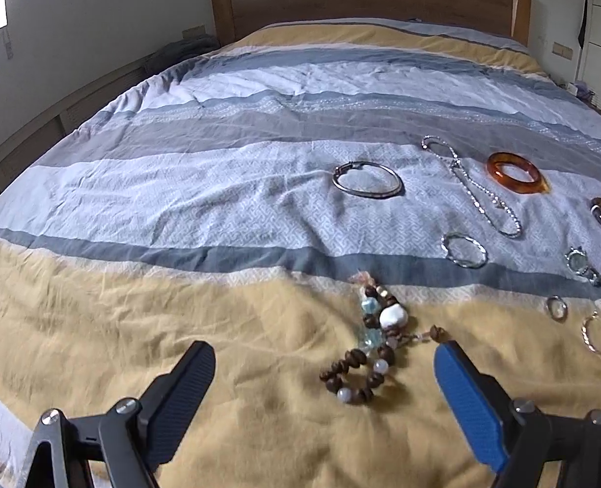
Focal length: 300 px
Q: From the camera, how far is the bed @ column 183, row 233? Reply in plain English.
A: The camera sees the bed @ column 183, row 233 at a depth of 10.1 inches.
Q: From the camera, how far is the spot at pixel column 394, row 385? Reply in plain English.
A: The camera sees the spot at pixel column 394, row 385 at a depth of 5.6 inches.
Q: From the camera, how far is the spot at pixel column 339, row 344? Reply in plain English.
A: The camera sees the spot at pixel column 339, row 344 at a depth of 6.6 inches.
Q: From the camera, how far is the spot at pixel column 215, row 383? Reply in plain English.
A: The camera sees the spot at pixel column 215, row 383 at a depth of 6.1 inches.
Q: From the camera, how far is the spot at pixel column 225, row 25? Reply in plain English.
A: The camera sees the spot at pixel column 225, row 25 at a depth of 56.3 inches.
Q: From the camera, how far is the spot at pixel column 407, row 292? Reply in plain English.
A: The camera sees the spot at pixel column 407, row 292 at a depth of 7.4 inches.
